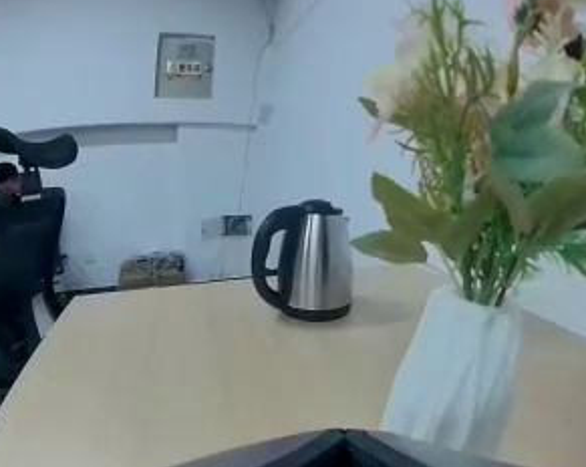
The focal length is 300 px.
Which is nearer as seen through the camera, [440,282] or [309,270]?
[309,270]

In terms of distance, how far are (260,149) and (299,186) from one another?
87.3 cm

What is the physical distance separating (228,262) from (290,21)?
6.604 ft

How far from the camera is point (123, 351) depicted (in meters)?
0.437

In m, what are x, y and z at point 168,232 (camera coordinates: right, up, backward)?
(-1.076, 0.028, -2.597)

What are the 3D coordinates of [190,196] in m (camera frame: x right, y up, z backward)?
(-0.869, 0.327, -2.591)

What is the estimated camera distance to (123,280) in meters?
2.290

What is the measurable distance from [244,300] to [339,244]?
247mm

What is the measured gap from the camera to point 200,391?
348 millimetres

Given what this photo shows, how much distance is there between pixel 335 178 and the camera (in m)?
1.491

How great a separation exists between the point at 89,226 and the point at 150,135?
90.2 centimetres

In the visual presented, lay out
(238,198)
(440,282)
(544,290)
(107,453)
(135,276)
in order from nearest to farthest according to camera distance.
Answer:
(107,453) → (544,290) → (440,282) → (135,276) → (238,198)

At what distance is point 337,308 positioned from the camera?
557 millimetres

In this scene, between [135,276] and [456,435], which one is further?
[135,276]

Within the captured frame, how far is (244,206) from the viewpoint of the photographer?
8.940ft

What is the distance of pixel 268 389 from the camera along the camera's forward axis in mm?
354

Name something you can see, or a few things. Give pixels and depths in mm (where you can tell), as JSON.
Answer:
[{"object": "white ribbed vase", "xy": [462, 361], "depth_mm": 104}, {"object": "flowers", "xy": [522, 160]}]

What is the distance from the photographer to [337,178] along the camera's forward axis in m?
1.468
